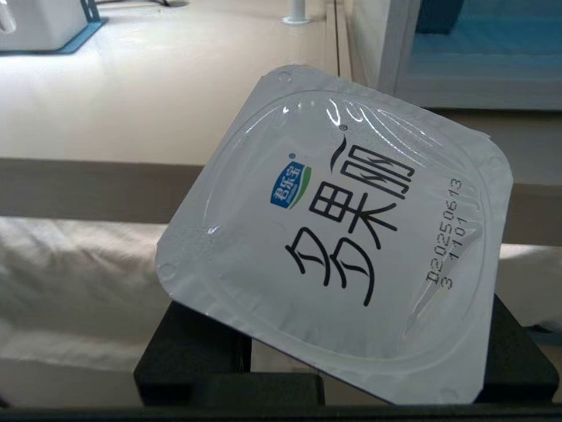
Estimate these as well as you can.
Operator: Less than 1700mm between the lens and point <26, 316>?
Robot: yes
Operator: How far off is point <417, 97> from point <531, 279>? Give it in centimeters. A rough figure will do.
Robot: distance from point <531, 279> to point <417, 97> is roughly 43cm
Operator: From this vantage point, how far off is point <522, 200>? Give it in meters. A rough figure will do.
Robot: Seen from the camera, point <522, 200> lies at a depth of 0.40m.
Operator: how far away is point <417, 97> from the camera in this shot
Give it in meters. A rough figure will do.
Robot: The camera sees point <417, 97> at a depth of 0.45m.
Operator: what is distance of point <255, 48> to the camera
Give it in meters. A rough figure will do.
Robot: Point <255, 48> has a depth from the camera of 0.65m.
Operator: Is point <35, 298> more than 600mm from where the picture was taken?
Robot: yes
